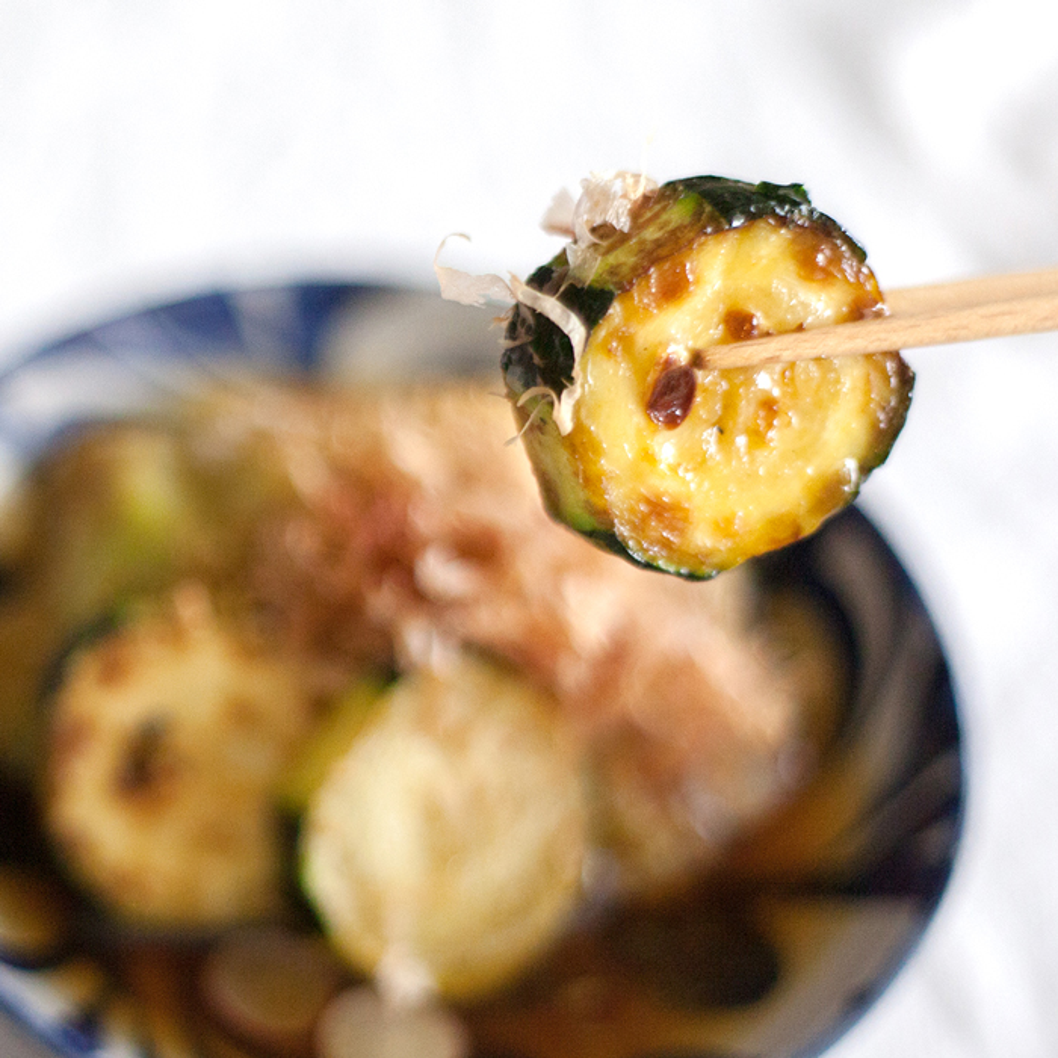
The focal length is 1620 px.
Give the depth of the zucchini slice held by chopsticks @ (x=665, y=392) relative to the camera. 16.6 centimeters
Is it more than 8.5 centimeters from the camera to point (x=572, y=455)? Yes
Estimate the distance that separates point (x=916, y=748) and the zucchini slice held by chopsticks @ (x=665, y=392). 9.8 centimeters
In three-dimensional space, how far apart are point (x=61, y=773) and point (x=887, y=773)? 12.5 centimeters
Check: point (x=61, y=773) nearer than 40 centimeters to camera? Yes
